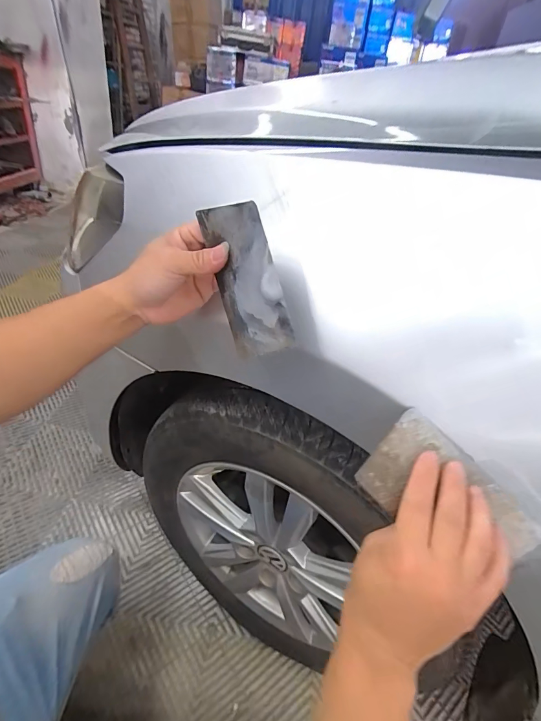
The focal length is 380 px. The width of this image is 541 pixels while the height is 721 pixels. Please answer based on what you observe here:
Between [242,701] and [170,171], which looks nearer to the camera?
[170,171]

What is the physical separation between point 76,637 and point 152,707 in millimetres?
243

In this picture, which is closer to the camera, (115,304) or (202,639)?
(115,304)

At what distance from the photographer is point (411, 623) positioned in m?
0.229

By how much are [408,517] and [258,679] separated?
0.670m

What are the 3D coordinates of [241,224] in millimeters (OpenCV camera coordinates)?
(-23, -108, 299)

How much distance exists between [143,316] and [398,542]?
27.7 centimetres

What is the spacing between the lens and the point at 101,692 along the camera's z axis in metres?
0.643

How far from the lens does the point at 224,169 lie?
441 millimetres

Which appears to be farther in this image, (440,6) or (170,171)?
(440,6)

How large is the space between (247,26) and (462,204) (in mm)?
2663

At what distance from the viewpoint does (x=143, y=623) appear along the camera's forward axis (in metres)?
0.744

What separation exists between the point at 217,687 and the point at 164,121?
37.96 inches

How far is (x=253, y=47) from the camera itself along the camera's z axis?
2225 millimetres

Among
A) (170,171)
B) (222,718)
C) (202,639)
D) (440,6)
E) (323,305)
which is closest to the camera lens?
(323,305)

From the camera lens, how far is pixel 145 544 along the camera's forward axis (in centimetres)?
86.4

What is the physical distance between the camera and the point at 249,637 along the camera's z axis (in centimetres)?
74.7

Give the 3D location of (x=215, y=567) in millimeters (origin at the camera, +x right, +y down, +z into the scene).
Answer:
(-104, 394, 716)

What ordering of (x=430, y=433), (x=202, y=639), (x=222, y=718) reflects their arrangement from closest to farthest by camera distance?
(x=430, y=433)
(x=222, y=718)
(x=202, y=639)

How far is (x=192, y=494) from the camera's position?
0.655 meters

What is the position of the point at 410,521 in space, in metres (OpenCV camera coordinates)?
(0.091, 0.105, 0.246)

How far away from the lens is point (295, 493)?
482 mm

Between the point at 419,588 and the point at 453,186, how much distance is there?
0.303 m
